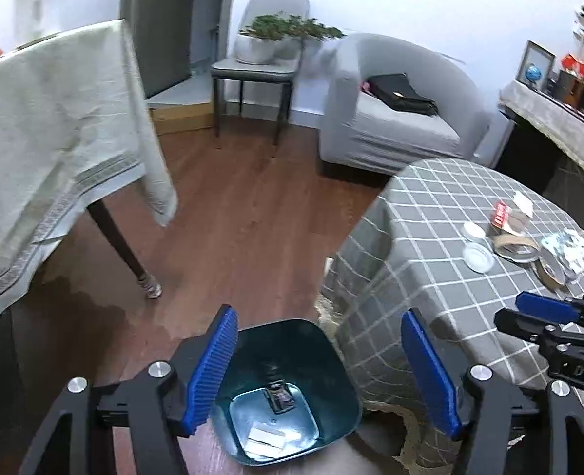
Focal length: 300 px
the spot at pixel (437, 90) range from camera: 125.3 centimeters
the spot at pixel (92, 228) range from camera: 97.9 centimeters
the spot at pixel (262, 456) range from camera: 52.0 centimeters
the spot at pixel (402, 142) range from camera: 113.9 centimeters
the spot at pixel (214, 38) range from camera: 275.0 centimeters
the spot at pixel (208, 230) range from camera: 104.8 centimeters
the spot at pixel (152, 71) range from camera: 201.0 centimeters
